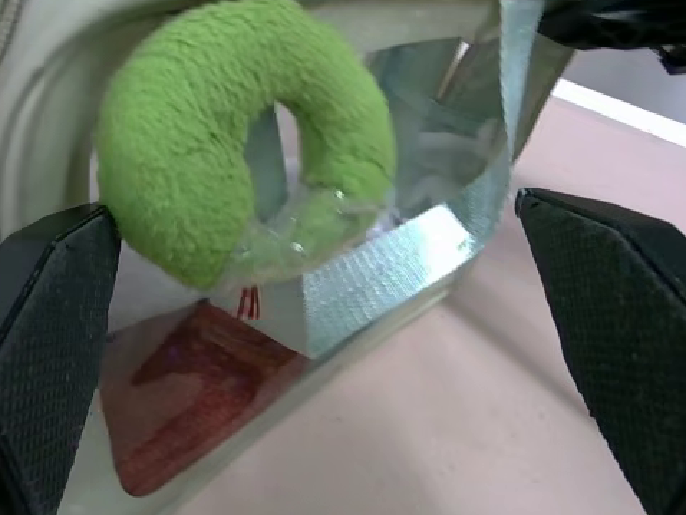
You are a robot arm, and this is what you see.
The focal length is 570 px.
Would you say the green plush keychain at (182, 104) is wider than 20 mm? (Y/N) Y
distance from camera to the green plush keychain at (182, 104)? Looks like 9.2 cm.
